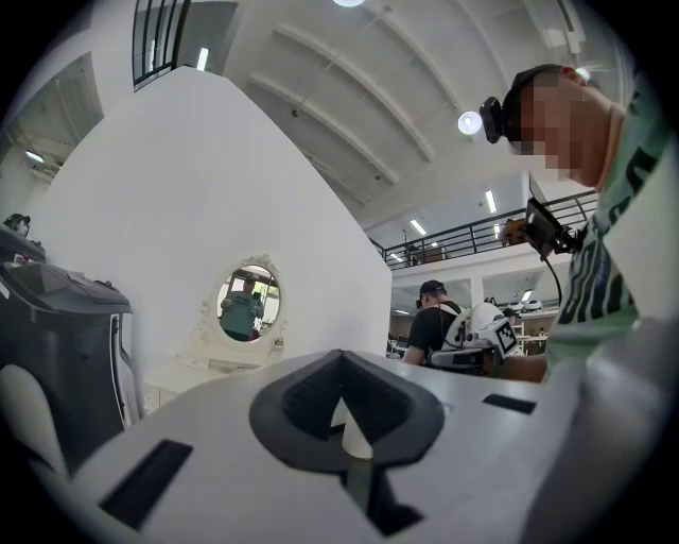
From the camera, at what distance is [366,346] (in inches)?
68.40

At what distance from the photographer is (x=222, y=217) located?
3.293 feet

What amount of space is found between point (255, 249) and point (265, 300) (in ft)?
1.320

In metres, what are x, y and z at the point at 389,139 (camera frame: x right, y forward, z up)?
(1.495, 3.886, 3.981)

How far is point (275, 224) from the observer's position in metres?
1.271

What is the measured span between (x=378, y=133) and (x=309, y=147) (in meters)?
2.158

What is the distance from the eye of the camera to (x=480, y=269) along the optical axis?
275.1 cm

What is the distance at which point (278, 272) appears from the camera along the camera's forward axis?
1228 millimetres

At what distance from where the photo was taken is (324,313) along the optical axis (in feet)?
4.714

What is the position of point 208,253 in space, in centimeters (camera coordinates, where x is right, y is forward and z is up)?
(-91.1, 92.2, 13.0)

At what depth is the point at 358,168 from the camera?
4.798 meters

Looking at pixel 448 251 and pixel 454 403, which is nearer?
pixel 454 403

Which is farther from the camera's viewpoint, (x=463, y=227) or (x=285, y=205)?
(x=463, y=227)

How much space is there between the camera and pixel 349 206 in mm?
5717

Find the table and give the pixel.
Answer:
(178, 378)

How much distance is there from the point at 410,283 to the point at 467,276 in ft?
4.791

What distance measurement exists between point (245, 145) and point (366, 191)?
5.145 metres

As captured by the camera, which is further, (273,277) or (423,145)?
(423,145)
